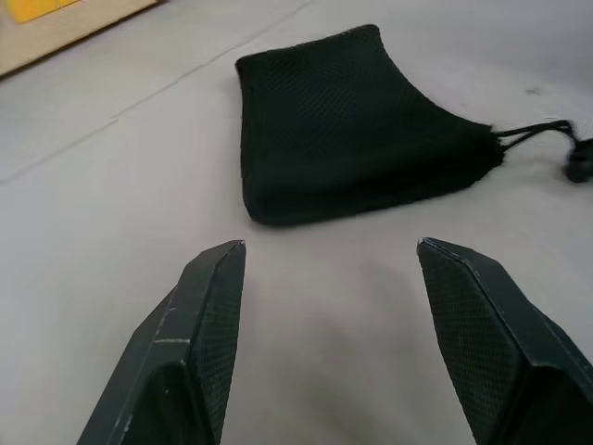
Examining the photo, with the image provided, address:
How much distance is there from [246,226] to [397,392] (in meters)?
0.081

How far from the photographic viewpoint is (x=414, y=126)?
0.502 ft

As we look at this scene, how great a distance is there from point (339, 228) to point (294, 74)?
108mm

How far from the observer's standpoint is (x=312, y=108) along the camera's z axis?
0.178m

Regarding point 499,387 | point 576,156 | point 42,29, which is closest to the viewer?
point 499,387

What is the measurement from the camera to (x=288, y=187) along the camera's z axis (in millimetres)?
140

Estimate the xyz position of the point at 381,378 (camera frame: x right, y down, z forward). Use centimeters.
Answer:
(2.1, 3.9, 9.3)

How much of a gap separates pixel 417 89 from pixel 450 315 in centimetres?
13.0

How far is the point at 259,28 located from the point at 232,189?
0.588ft

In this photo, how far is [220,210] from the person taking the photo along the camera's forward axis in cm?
15.1

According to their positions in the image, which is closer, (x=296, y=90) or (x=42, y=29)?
(x=296, y=90)

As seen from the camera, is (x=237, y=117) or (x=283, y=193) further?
(x=237, y=117)

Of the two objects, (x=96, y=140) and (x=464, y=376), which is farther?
(x=96, y=140)

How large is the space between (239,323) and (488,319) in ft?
0.214

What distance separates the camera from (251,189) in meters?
0.143

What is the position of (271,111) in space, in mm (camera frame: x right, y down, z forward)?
(-13, -56, 181)

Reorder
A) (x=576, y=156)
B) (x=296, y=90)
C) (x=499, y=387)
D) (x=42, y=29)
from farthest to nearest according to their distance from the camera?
(x=42, y=29)
(x=296, y=90)
(x=576, y=156)
(x=499, y=387)

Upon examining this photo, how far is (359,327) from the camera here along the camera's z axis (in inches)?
4.02

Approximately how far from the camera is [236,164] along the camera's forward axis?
17.3 centimetres

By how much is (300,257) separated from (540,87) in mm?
146

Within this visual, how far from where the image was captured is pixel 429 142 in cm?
14.2

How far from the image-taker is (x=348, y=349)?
99 millimetres

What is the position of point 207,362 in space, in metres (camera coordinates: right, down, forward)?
(-0.016, 0.025, 0.065)
